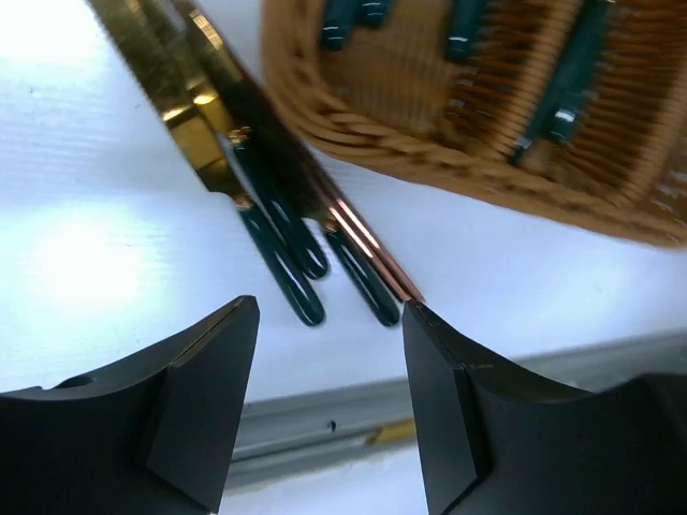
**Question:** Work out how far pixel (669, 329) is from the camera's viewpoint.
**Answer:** 419 millimetres

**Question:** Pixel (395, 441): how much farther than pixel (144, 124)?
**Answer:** 154 millimetres

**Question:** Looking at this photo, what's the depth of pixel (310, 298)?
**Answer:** 229 millimetres

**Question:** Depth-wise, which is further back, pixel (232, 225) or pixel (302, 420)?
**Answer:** pixel (302, 420)

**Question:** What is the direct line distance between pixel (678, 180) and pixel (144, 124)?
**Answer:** 306 millimetres

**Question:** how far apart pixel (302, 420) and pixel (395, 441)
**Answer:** 89 millimetres

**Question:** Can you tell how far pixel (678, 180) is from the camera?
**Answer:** 262 millimetres

